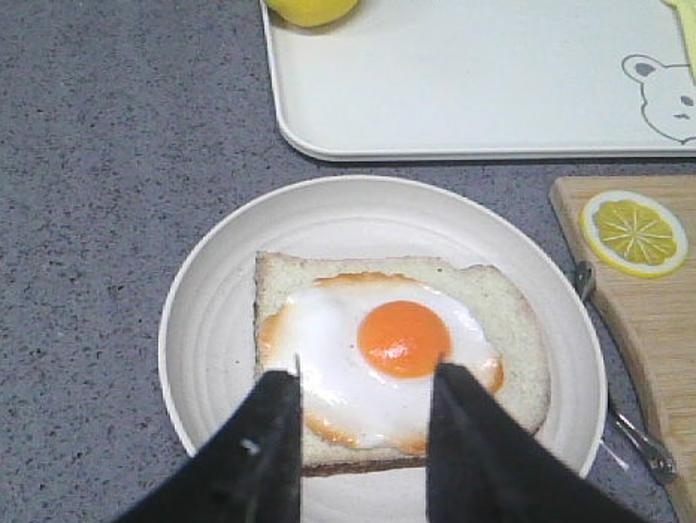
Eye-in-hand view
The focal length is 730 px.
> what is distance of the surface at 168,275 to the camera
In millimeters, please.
approximately 364 millimeters
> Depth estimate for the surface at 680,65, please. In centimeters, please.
approximately 53.2 centimeters
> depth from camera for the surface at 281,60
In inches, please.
approximately 18.8 inches
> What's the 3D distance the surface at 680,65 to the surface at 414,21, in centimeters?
approximately 19.8 centimeters
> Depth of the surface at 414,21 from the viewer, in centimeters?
approximately 52.5 centimeters
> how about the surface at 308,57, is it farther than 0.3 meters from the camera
yes
